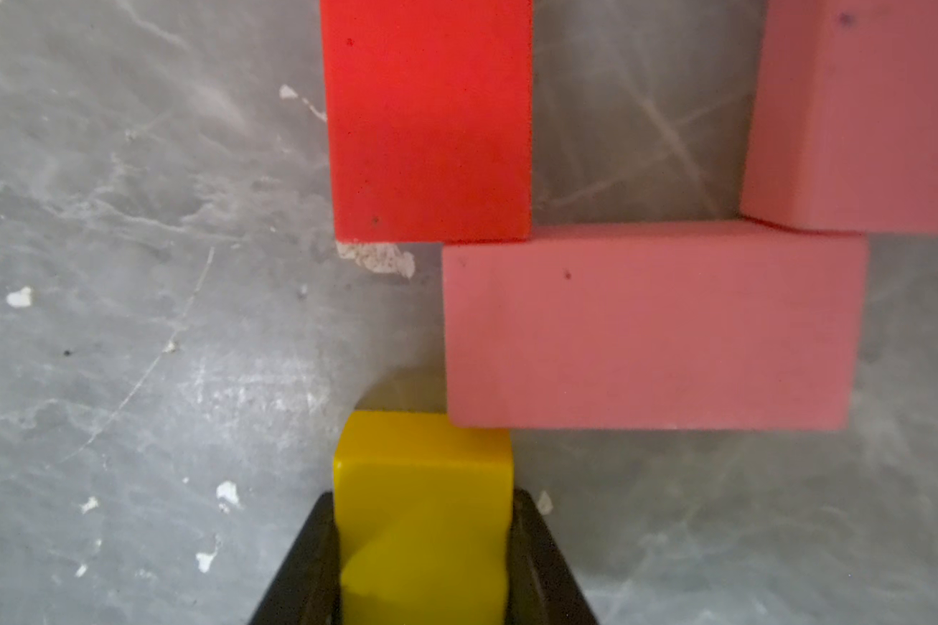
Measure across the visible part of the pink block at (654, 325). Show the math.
True size ≈ 5.9 cm
Endpoints: (446, 325), (860, 325)
Size in pixels = 860 - 446 = 414 px
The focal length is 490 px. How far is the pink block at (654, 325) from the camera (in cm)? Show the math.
Depth = focal length * true size / size in pixels = 490 * 5.9 / 414 = 7.0 cm
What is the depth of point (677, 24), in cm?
7.7
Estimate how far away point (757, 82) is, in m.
0.077
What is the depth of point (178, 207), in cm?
8.9
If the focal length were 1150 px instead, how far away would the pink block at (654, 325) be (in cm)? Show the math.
Depth = focal length * true size / size in pixels = 1150 * 5.9 / 414 = 16.4 cm
